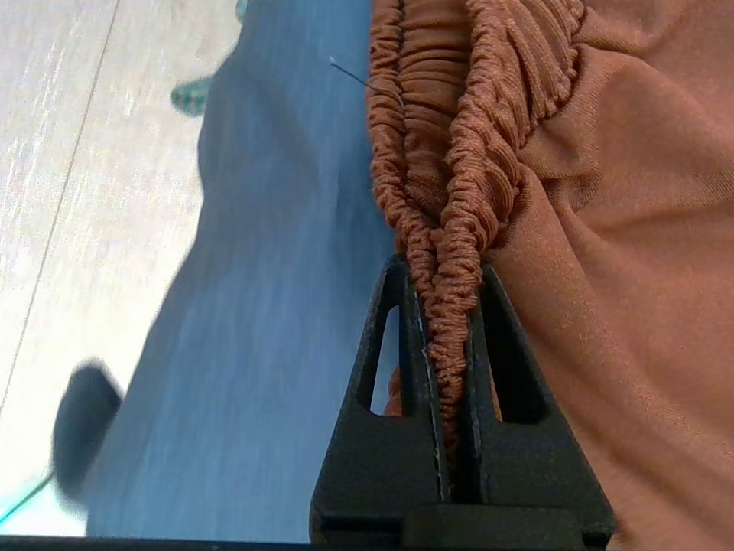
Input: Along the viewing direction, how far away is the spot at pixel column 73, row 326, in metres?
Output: 0.708 metres
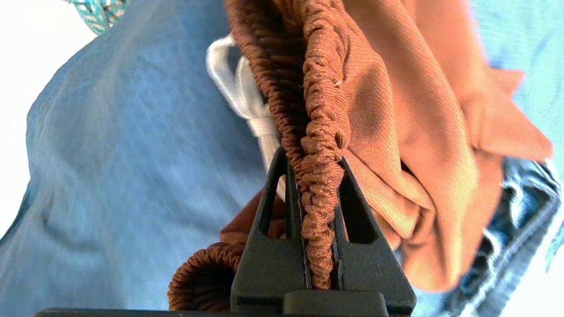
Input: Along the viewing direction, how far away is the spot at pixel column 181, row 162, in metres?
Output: 0.169 metres
